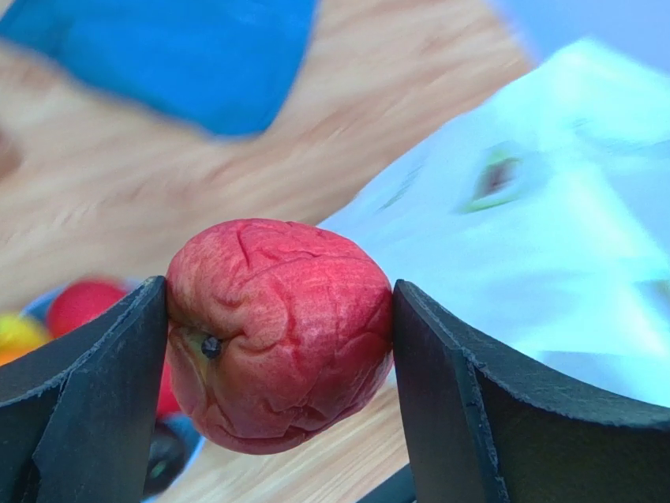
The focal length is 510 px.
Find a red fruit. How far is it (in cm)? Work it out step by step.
Location: (279, 290)
Edges: (278, 221), (278, 452)
Apparent span = 452 - 221 = 231 px
Physical span ~ 5.8 cm
Distance = focal length * physical span / apparent span = 510 * 5.8 / 231 = 12.8 cm
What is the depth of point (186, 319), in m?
0.128
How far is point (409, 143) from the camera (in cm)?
66.0
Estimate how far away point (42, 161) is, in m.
0.529
